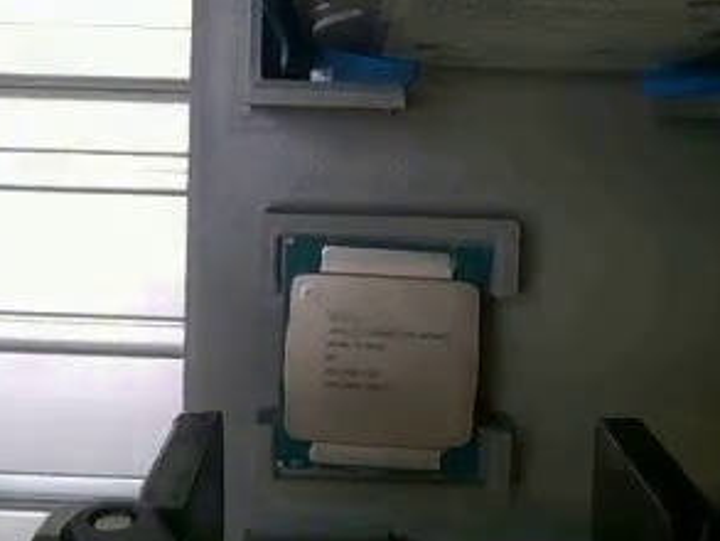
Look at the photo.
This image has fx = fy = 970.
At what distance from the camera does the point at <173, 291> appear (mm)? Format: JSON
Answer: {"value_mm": 235}
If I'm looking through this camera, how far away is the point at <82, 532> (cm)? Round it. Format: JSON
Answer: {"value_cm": 11}
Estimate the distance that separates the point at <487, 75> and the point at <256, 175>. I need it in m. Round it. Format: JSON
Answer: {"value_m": 0.06}
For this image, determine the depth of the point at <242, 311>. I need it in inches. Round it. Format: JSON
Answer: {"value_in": 9}
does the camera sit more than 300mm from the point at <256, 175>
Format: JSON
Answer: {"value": false}
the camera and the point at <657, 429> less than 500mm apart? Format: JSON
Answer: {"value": true}
